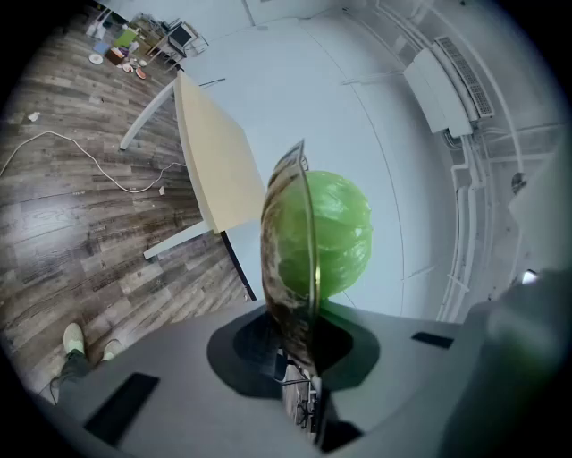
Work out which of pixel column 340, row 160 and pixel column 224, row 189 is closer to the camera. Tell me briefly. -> It looks like pixel column 224, row 189 is nearer.
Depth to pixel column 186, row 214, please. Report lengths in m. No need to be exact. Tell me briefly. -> The depth is 1.15 m.
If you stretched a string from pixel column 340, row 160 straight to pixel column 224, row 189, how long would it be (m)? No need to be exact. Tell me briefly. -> Approximately 1.19 m.
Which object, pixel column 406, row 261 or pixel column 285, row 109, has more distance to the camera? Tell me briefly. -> Pixel column 406, row 261 is more distant.
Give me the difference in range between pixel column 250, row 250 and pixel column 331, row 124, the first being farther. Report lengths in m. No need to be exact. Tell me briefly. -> Estimated 0.47 m.
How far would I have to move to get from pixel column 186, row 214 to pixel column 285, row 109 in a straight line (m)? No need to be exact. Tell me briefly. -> About 1.51 m.
